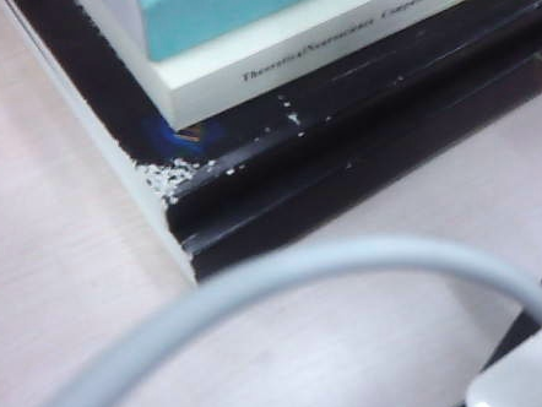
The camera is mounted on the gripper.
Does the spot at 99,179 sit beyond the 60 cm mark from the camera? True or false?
false
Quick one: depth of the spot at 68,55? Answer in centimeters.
21.0
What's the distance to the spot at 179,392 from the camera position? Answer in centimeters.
20.0
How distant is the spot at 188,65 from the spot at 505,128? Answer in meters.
0.169
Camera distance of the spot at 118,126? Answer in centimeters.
19.4
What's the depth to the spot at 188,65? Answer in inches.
7.4
